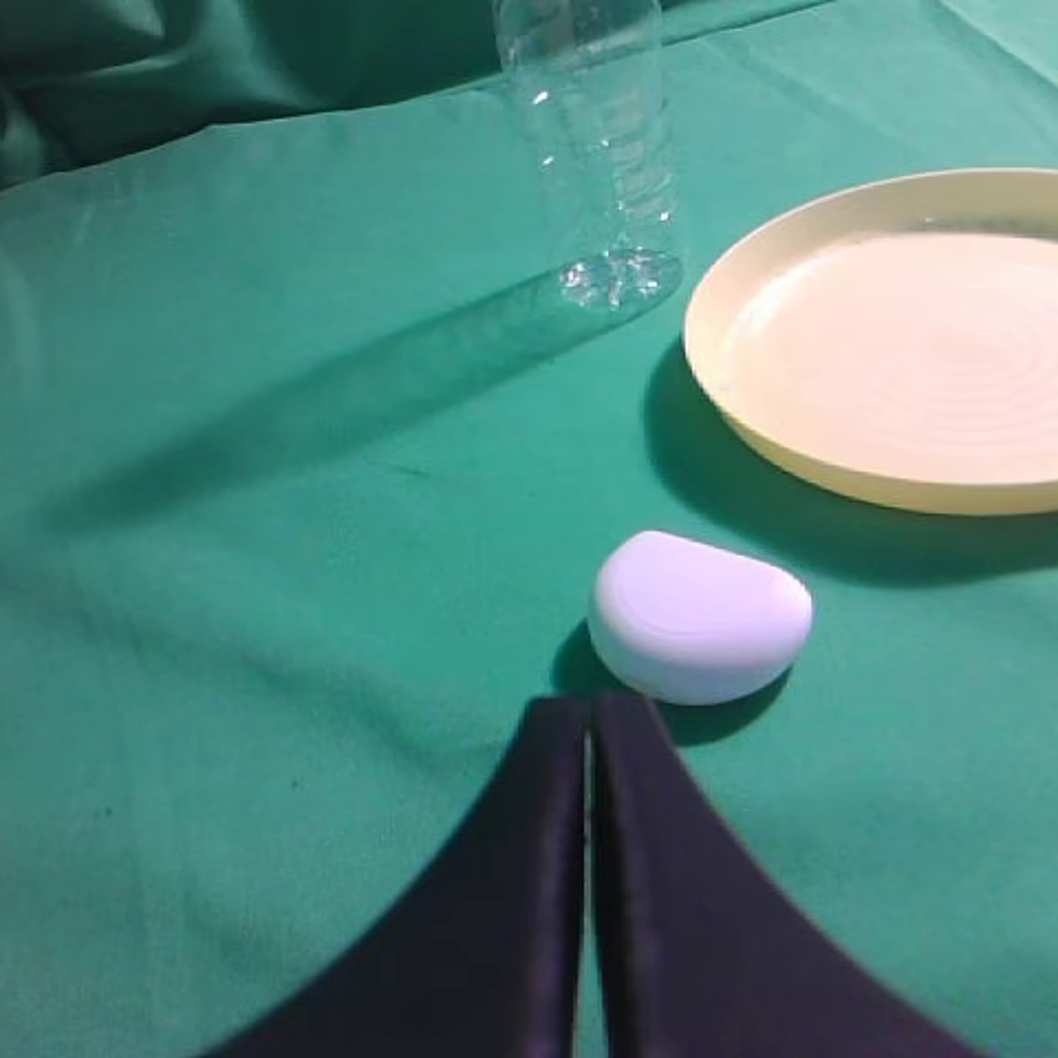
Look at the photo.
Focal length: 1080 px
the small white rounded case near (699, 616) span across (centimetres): 5.6
